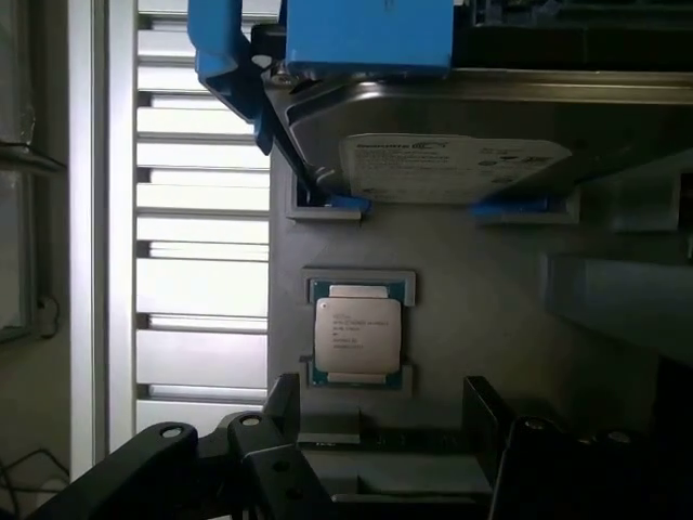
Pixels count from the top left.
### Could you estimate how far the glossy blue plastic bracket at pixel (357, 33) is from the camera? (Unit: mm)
approx. 65 millimeters

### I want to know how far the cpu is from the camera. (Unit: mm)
approx. 211 millimeters

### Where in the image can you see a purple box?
I'd need a view that shows the purple box, and this one doesn't.

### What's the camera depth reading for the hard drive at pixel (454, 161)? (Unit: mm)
approx. 123 millimeters

